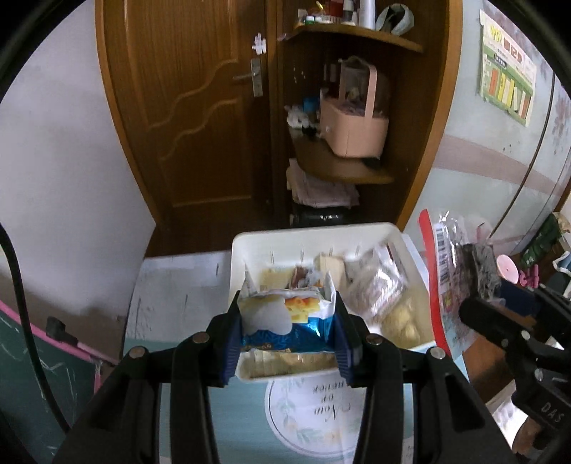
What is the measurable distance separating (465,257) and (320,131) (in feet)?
2.590

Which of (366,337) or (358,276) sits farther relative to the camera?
(358,276)

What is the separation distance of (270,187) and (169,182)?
628 mm

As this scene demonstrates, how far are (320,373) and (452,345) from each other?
0.185 meters

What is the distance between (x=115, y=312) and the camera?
84.9 centimetres

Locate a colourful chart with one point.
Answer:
[506,67]

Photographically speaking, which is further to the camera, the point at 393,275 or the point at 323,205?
the point at 323,205

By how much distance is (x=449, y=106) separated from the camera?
338 mm

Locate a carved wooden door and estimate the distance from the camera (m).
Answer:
(200, 118), 0.917 m

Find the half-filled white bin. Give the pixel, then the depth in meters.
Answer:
(314,235), 0.402 meters

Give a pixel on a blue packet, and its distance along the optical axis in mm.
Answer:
(285, 321), 95 mm

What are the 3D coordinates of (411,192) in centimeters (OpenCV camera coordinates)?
(37.0, -14.3, 54.9)

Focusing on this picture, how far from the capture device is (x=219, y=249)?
1.312 metres

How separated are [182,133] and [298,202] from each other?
0.716 metres

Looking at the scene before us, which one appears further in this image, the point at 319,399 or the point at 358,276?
the point at 358,276

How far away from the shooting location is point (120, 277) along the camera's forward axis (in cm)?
93.7

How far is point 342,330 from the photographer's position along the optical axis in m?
0.085

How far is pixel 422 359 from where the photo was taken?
2.50 inches

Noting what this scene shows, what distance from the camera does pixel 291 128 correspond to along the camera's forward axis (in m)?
0.833

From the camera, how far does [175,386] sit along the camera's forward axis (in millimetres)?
50

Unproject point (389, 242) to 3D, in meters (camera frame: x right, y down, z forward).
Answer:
(0.215, 0.001, 0.410)

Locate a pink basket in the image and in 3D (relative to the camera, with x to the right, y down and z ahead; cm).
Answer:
[353,124], at (20.6, -34.6, 55.9)
